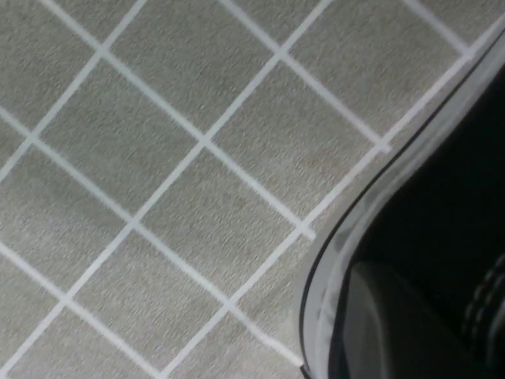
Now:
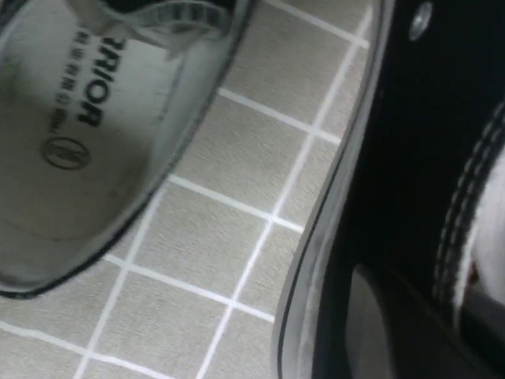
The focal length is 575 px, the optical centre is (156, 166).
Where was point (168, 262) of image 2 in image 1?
hidden
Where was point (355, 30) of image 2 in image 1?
out of view
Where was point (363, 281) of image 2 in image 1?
on the gripper
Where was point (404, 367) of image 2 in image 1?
on the gripper
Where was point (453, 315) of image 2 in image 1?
on the gripper
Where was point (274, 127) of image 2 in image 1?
out of view
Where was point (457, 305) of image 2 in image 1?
on the gripper
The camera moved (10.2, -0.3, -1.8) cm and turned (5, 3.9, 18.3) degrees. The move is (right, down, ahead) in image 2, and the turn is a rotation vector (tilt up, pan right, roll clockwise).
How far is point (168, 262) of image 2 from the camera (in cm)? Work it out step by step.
Match in image 1: hidden, so can't triangulate
Depth by eye ≈ 23.7 cm
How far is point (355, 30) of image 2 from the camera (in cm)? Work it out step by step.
Match in image 1: out of view, so can't triangulate
Depth by eye ≈ 23.2 cm
